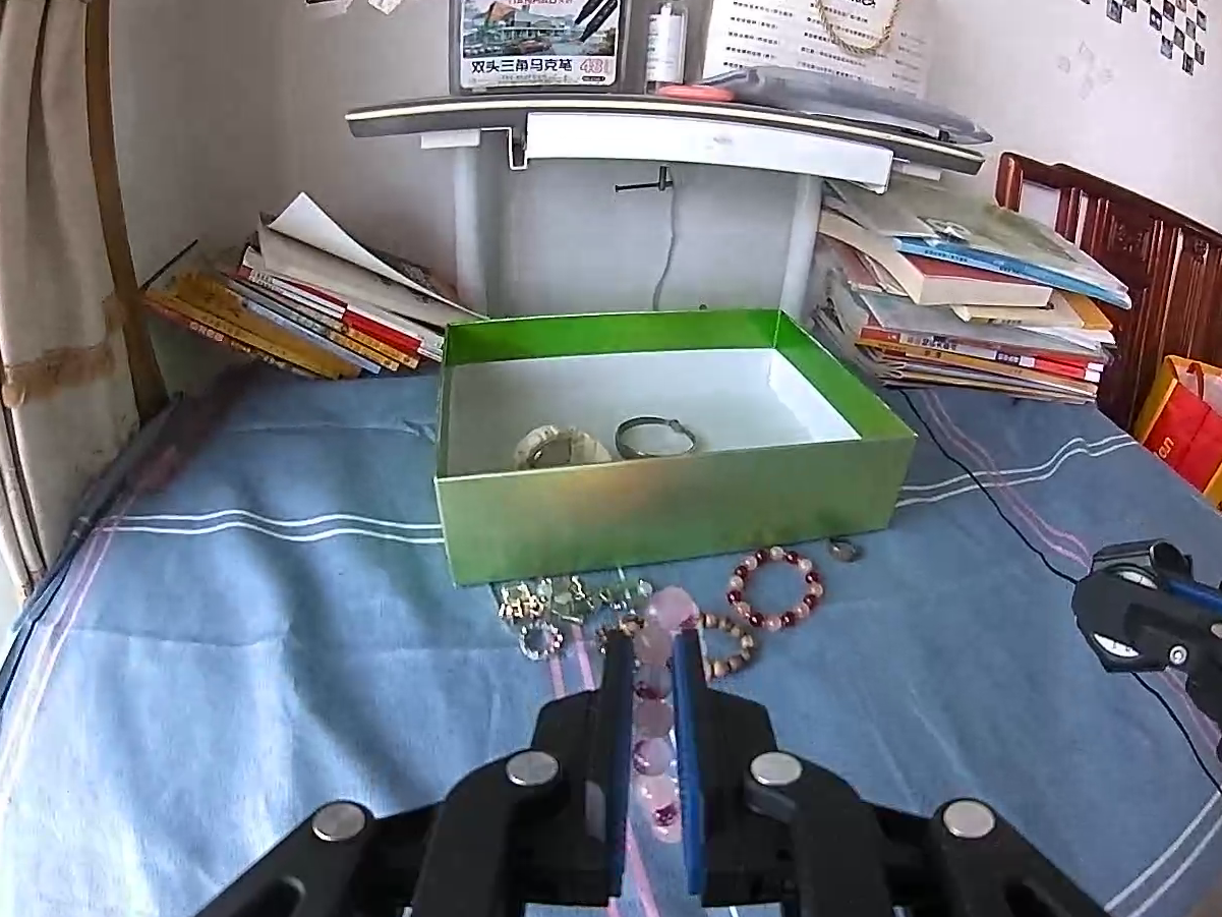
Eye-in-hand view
Where, right or left, would the green box at pixel (803,455) be in a top-bottom flipped copy of the picture? Return JSON.
=> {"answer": "right"}
Suppose a half-photo thumbnail must exclude the part of the green box at pixel (803,455). Which half, left or right, should it show? Return JSON.
=> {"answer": "left"}
